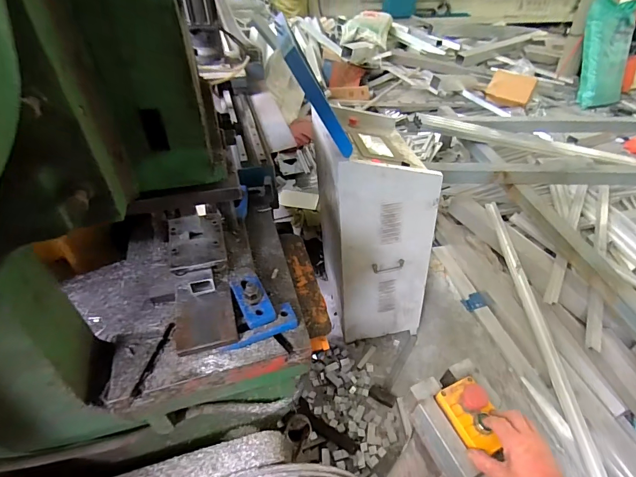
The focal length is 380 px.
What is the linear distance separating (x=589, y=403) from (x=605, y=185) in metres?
1.319

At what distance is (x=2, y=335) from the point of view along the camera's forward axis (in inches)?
20.16

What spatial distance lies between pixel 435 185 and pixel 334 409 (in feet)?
2.883

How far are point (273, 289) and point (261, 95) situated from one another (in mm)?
834

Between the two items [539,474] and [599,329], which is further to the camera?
[599,329]

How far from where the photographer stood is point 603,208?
1893 millimetres

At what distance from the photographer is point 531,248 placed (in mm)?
1662

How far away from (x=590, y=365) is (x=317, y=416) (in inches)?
41.22

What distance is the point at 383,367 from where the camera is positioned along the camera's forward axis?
4.924 ft

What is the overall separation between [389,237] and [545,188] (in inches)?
56.10

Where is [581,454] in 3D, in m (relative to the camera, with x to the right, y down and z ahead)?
(0.890, 0.729, 1.182)

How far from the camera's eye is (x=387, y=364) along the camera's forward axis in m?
1.512

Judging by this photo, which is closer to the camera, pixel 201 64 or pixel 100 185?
pixel 100 185

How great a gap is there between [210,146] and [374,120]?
0.944 metres

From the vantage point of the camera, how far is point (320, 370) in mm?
1485

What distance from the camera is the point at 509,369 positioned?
1454 mm

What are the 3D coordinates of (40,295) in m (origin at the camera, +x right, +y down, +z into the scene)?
(-0.383, 0.079, 0.572)

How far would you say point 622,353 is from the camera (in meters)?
1.312

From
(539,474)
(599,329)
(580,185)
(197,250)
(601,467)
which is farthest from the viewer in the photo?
(580,185)

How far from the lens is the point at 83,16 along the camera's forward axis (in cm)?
43.9

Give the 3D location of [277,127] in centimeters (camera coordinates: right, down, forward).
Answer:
(-11.8, -33.4, 115.9)

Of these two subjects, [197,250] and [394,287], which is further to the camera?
[394,287]

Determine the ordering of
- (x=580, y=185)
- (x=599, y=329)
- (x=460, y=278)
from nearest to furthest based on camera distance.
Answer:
(x=599, y=329), (x=460, y=278), (x=580, y=185)
